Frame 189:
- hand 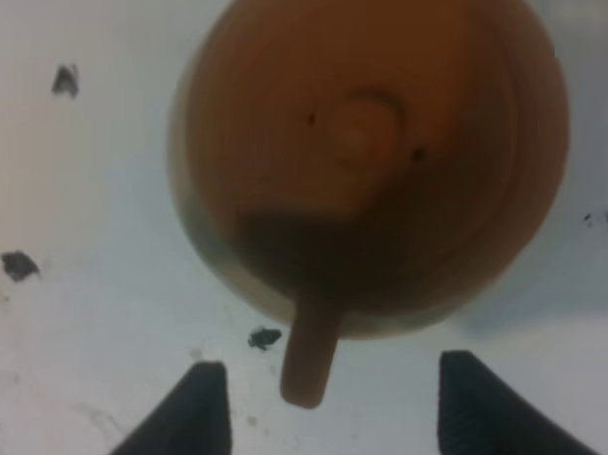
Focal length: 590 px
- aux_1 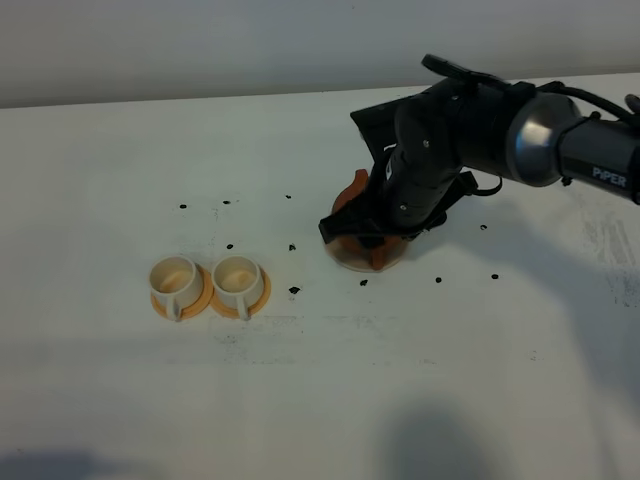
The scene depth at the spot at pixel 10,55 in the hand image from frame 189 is 19.0 centimetres.
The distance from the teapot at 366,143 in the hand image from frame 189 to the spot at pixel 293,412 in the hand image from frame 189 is 10.9 centimetres.
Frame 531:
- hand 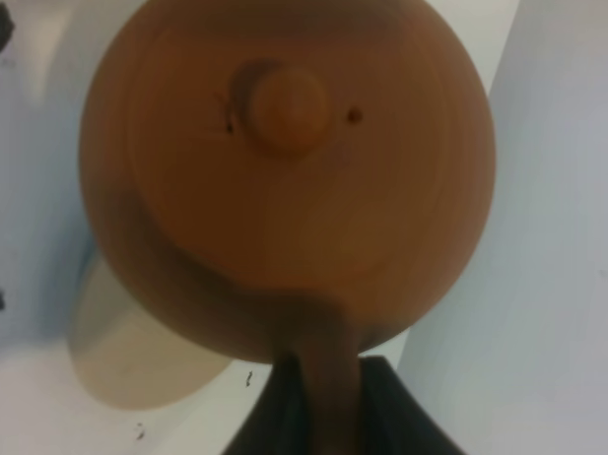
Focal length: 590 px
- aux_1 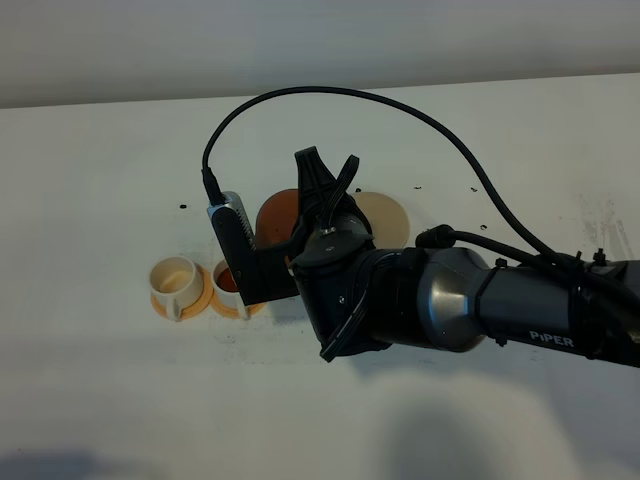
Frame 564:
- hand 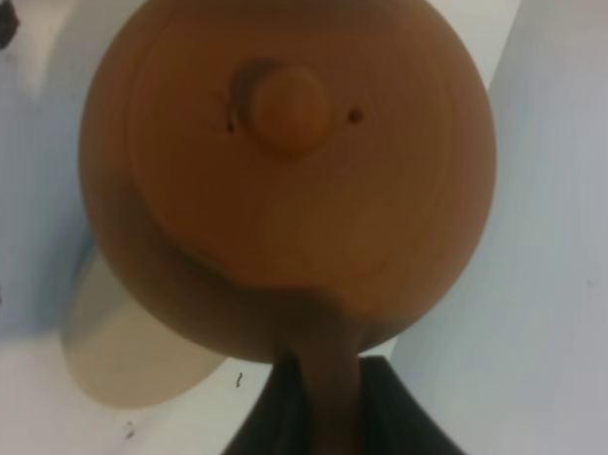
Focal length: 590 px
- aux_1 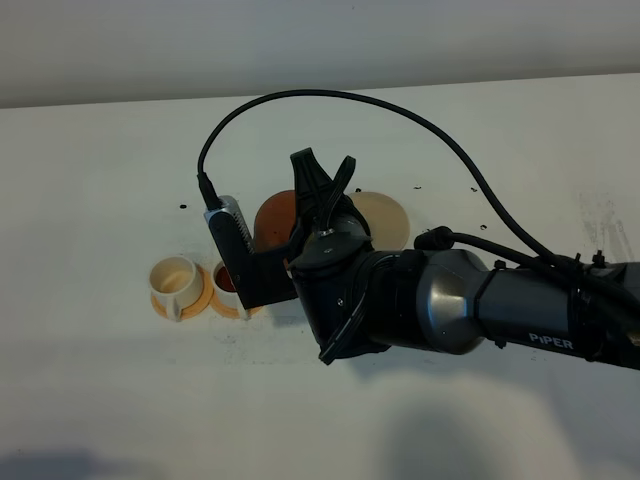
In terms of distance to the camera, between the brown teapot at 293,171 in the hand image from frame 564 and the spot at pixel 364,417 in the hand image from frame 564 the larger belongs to the brown teapot at 293,171 in the hand image from frame 564.
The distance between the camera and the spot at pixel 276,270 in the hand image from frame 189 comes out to 13.1 centimetres.
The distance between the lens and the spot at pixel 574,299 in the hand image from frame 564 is 44.9 centimetres.
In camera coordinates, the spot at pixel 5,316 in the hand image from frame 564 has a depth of 19.6 centimetres.
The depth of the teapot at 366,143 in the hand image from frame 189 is 11.3 centimetres.
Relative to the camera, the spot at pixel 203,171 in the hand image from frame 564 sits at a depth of 12.8 centimetres.
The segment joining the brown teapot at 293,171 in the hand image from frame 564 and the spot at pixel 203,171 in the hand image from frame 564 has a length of 1.9 centimetres.
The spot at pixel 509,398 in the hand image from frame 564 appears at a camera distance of 47.6 centimetres.
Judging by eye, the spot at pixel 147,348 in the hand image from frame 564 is 23.6 centimetres from the camera.
